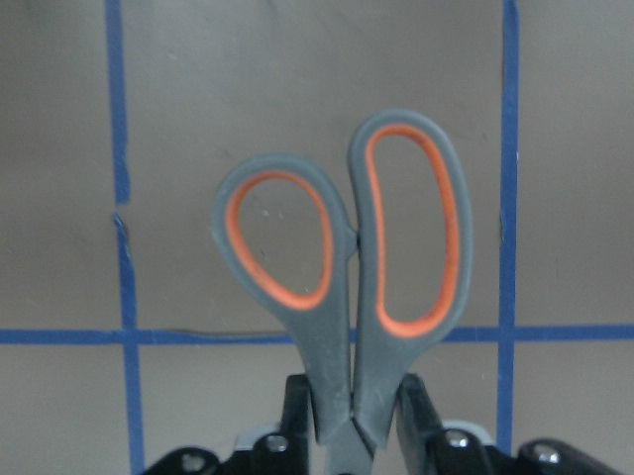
- Let me know the depth of point [258, 73]. Answer in mm.
- Approximately 280 millimetres
- Estimate depth: point [180, 405]. Answer in mm.
- Approximately 300 millimetres
- If I'm looking through this camera, how far away is point [117, 77] in mm?
- Approximately 283 millimetres
- Measure the straight-line distance from point [180, 405] to point [258, 73]. Answer in mm.
- Approximately 217 millimetres
- How far does point [55, 359] lie from the point of view of this shot in mm?
- Approximately 300 millimetres
